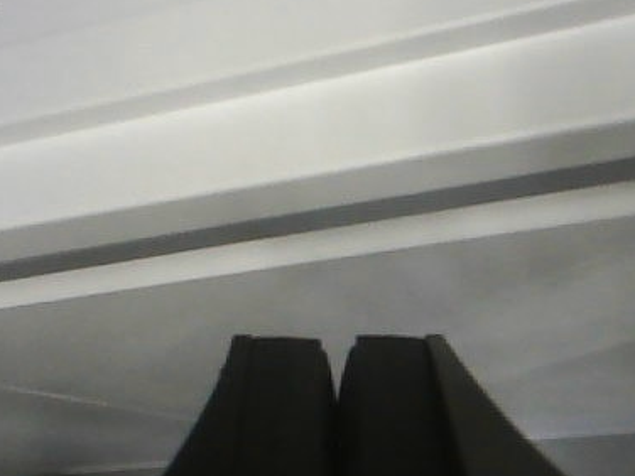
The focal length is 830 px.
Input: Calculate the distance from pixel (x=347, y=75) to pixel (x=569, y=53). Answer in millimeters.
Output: 52 millimeters.
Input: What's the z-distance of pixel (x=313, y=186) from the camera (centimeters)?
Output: 20.3 centimeters.
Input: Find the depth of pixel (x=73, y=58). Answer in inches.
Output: 8.9 inches.
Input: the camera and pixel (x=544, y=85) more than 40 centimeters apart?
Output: Nope.
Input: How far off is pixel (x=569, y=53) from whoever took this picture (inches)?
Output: 7.2 inches.
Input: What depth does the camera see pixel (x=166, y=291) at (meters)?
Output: 0.264 meters.
